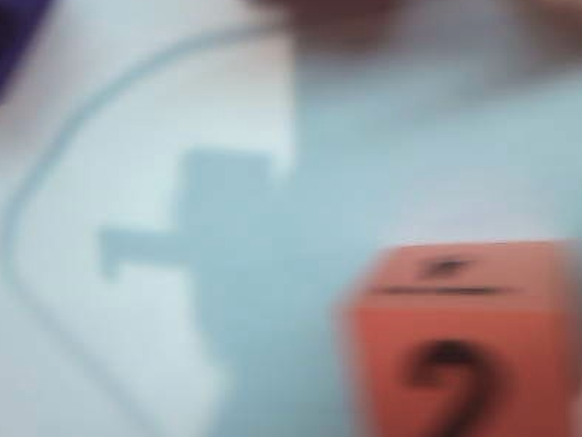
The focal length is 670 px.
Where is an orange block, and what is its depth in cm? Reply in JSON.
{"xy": [465, 330], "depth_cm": 14.3}
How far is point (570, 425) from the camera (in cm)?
14.2
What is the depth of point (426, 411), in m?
0.150
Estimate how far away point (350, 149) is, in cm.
19.5
